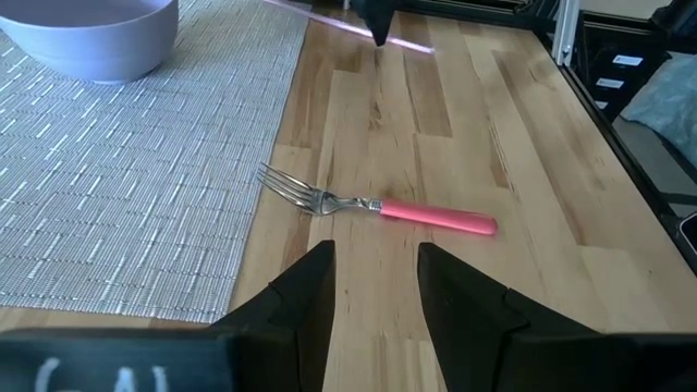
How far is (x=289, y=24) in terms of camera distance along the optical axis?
19.24 inches

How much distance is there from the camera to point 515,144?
37.2 centimetres

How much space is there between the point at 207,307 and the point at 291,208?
0.095m

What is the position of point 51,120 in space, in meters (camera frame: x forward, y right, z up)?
(0.313, -0.269, 0.072)

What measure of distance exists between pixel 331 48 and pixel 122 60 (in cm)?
24.1

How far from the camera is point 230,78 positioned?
386 mm

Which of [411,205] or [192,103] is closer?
[411,205]

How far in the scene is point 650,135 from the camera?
211.8cm

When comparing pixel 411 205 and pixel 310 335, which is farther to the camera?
pixel 411 205

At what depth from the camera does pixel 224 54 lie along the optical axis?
416mm

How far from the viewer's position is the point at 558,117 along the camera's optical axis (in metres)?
0.417

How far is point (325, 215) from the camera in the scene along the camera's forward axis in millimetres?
281

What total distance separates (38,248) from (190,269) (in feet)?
0.333

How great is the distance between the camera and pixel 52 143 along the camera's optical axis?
29.6 centimetres

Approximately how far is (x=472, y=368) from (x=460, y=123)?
1.141 feet

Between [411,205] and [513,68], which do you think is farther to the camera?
[513,68]

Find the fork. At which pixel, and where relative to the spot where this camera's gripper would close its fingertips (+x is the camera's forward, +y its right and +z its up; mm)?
[375, 207], offset (176, 9, 14)

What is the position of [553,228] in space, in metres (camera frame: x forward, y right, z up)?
(0.301, 0.174, -0.023)
